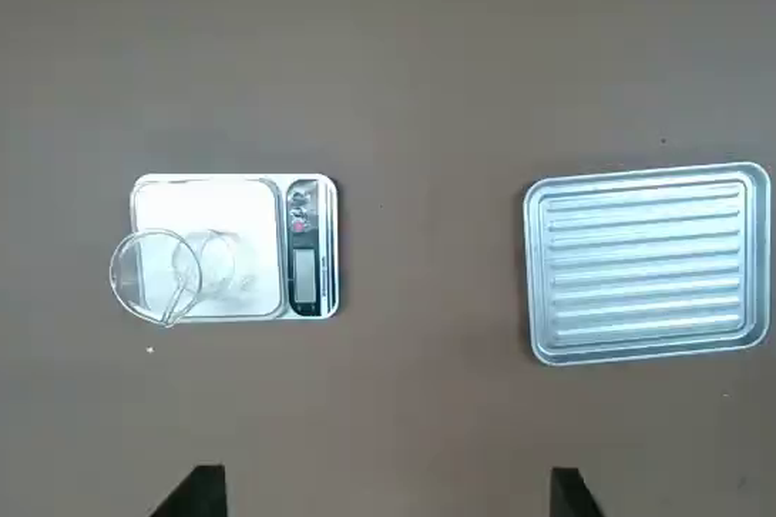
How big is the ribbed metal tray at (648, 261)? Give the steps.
True size ≈ 25.9 cm
Edge pixels: (527, 273), (770, 254)
Size in pixels = √((770 − 527)² + (273 − 254)²) = 244 px
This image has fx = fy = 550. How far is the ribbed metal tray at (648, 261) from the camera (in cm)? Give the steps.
Distance = focal length × true size / size in pixels = 550 × 25.9 / 244 = 58.4 cm
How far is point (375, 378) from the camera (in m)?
0.603
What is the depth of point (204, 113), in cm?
55.9
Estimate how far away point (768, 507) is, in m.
0.634
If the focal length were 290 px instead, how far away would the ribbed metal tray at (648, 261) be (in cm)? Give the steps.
Distance = focal length × true size / size in pixels = 290 × 25.9 / 244 = 30.8 cm
